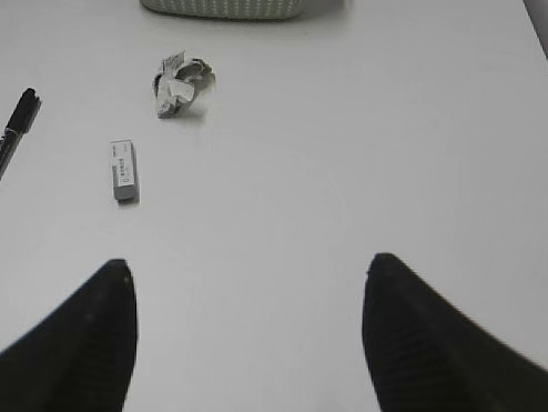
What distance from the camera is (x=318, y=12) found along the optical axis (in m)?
0.55

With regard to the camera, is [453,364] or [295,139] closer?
[453,364]

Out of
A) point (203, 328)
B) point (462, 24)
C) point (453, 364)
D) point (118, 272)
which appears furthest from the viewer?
point (462, 24)

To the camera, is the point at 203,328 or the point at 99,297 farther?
the point at 203,328

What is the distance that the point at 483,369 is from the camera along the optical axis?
0.258 feet

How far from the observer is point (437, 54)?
520 millimetres

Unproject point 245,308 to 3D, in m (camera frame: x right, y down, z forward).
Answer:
(-0.019, 0.067, 0.359)

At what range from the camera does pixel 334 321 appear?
0.36 metres

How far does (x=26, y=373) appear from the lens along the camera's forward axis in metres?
0.08

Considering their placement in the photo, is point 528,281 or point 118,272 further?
point 528,281

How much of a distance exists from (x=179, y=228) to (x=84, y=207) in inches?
2.84

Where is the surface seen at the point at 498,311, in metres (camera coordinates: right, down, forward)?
(0.148, 0.069, 0.369)

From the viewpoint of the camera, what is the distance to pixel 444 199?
421 mm

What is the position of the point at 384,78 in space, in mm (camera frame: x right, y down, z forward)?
(101, -117, 498)

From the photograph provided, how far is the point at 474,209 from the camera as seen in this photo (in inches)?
16.40

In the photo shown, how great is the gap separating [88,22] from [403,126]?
0.31 metres

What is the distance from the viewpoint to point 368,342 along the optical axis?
11.9cm

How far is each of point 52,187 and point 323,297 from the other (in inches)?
8.51

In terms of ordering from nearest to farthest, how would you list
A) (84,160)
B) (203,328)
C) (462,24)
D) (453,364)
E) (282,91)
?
(453,364) → (203,328) → (84,160) → (282,91) → (462,24)

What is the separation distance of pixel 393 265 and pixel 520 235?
0.33 metres

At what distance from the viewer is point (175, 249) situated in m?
0.38

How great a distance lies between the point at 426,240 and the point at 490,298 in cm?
5.6

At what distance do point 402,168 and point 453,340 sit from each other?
0.36m
